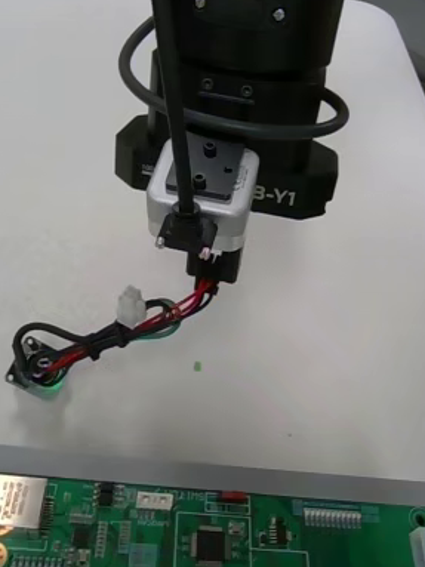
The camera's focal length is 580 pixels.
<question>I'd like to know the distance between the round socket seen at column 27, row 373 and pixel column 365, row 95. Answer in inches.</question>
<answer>21.2 inches</answer>
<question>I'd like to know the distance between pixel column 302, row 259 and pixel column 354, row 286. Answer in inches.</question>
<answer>2.0 inches</answer>
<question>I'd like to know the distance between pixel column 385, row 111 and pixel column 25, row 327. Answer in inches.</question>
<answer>19.8 inches</answer>
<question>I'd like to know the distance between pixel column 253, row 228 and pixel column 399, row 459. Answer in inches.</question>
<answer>9.4 inches</answer>
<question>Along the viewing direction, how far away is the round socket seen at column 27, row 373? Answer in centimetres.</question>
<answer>38.9 centimetres</answer>
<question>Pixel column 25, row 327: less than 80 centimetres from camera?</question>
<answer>yep</answer>
